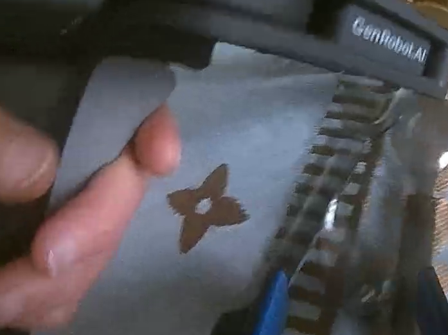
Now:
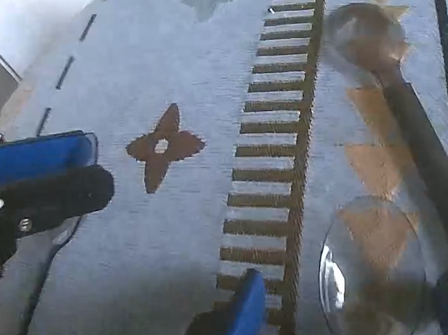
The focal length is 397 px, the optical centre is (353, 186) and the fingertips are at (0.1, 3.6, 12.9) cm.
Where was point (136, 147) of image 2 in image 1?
[178, 199]
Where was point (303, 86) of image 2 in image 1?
[361, 179]
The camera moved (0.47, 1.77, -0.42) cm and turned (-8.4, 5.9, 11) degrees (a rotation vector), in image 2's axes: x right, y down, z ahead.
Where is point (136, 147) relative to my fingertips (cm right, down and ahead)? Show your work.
Match in image 1: (178, 199)
Lens distortion: too large to triangulate
Estimated depth ≈ 16.4 cm
Right of the camera ≈ -10.1 cm
Down from the camera ≈ -1.8 cm
Offset = (right, down, depth) - fingertips = (-10.1, -1.8, 16.4) - (0.1, 3.6, 12.9) = (-10.2, -5.4, 3.5) cm
If I closed now, would that point be between the fingertips? no
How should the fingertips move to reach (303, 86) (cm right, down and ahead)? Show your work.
Match in image 1: (361, 179)
Lens distortion: too large to triangulate
Estimated depth ≈ 16.3 cm
Right of the camera = (x - centre x) · depth / focal length = (303 - 353) · 16.3 / 397 = -2.1 cm
Down from the camera = (y - centre y) · depth / focal length = (86 - 186) · 16.3 / 397 = -4.1 cm
Offset = (right, down, depth) - fingertips = (-2.1, -4.1, 16.3) - (0.1, 3.6, 12.9) = (-2.2, -7.7, 3.4) cm
If I closed now, would that point be between the fingertips? no
